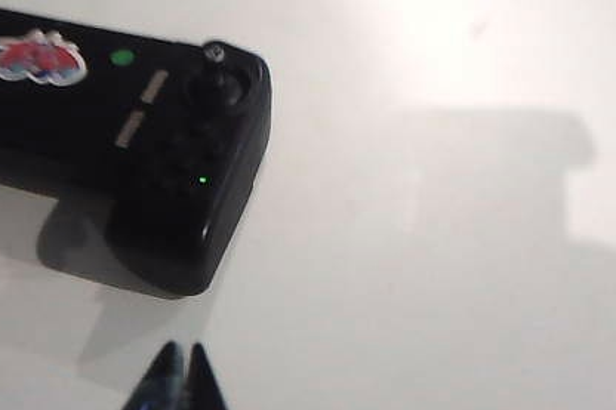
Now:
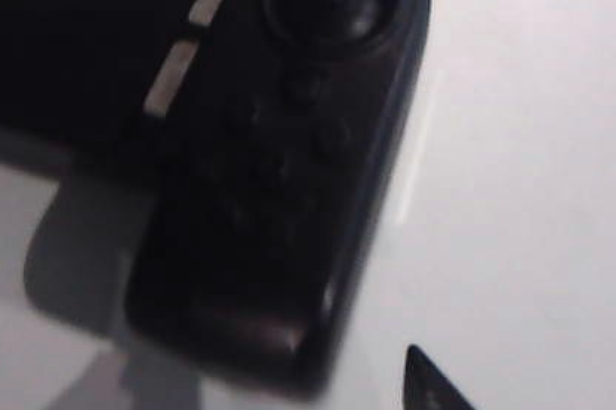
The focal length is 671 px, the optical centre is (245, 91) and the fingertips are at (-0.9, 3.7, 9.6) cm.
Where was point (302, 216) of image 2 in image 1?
[197, 184]
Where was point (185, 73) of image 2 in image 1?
[138, 126]
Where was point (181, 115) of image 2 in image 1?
[136, 145]
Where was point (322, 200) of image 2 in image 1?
[207, 176]
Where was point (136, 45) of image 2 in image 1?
[111, 112]
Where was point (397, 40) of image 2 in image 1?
[251, 106]
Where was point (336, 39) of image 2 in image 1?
[219, 105]
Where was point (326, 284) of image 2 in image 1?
[208, 217]
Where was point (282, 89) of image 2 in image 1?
[189, 127]
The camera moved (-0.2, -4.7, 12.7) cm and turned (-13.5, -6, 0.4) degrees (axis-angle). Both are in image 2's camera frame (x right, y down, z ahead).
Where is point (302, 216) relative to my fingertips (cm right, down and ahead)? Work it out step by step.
In image 1: (197, 184)
Lens distortion: small
Without the rotation = (197, 184) rotated by (13.5, 6, -0.4) degrees = (268, 25)
Disparity in y = 25 - 216 = -191 px
Pixels from centre = 25 - 91 = -66 px
Depth = (focal length · move down - pixels from centre · move ahead) / disparity = (671 · (-4.7) - (-66) · 12.7) / (-191) = (-3153.7 - (-838.2)) / (-191) = -2315.5 / (-191) = 12.1 cm
Right of the camera = (x - centre x) · depth / focal length = (302 - 245) · 12.1 / 671 = 1.0 cm
Down from the camera = (y - centre y) · depth / focal length = (216 - 91) · 12.1 / 671 = 2.3 cm
From the fingertips = (right, down, depth) - fingertips = (1.0, 2.3, 12.1) - (-0.9, 3.7, 9.6) = (1.9, -1.4, 2.5) cm
Between the fingers? no
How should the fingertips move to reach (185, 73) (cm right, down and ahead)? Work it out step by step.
In image 1: (138, 126)
Lens distortion: small
Without the rotation = (138, 126) rotated by (13.5, 6, -0.4) degrees = (208, -33)
Disparity in y = -33 - 73 = -106 px
Pixels from centre = -33 - 91 = -124 px
Depth = (focal length · move down - pixels from centre · move ahead) / disparity = (671 · (-4.7) - (-124) · 12.7) / (-106) = (-3153.7 - (-1574.8)) / (-106) = -1578.9 / (-106) = 14.9 cm
Right of the camera = (x - centre x) · depth / focal length = (185 - 245) · 14.9 / 671 = -1.3 cm
Down from the camera = (y - centre y) · depth / focal length = (73 - 91) · 14.9 / 671 = -0.4 cm
From the fingertips = (right, down, depth) - fingertips = (-1.3, -0.4, 14.9) - (-0.9, 3.7, 9.6) = (-0.4, -4.1, 5.3) cm
Between the fingers? no
